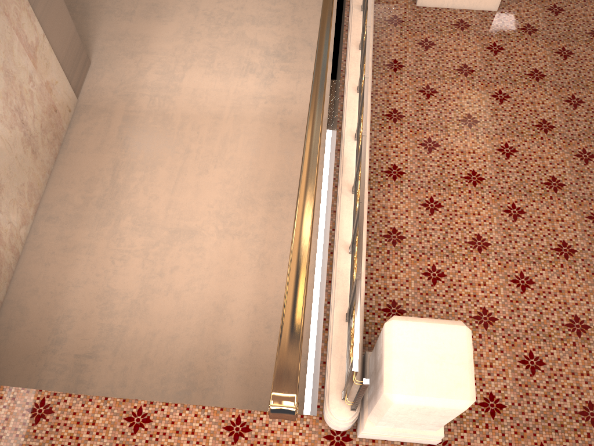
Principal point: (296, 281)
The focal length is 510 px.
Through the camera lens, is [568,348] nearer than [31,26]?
Yes

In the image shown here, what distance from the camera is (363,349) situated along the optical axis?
3.09 m

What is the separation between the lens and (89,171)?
7.37 m

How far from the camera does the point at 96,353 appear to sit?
6.17m

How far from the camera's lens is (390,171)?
12.1ft

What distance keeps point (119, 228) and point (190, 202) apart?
1025 mm

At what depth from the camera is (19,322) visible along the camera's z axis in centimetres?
634

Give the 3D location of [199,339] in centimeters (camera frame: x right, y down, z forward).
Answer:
(-120, 71, 625)

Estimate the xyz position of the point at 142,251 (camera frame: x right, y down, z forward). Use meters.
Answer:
(-2.05, -0.40, 6.79)

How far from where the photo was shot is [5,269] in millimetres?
6456

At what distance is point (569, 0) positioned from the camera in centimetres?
451

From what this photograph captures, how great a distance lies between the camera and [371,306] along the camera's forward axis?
3214mm

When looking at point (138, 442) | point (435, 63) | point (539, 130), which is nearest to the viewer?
point (138, 442)

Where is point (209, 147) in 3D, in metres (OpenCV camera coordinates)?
(-1.30, -1.99, 7.57)

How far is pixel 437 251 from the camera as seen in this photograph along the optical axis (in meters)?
3.39

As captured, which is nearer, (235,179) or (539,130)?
(539,130)

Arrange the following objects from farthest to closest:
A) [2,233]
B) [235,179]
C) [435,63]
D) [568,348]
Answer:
[235,179]
[2,233]
[435,63]
[568,348]

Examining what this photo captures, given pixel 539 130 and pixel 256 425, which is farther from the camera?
pixel 539 130

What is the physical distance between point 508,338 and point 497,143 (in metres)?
1.55

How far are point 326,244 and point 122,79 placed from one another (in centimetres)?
586

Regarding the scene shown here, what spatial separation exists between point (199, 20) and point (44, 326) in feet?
19.1

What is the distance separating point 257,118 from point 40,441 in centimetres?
609

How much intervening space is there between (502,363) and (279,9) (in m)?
8.02
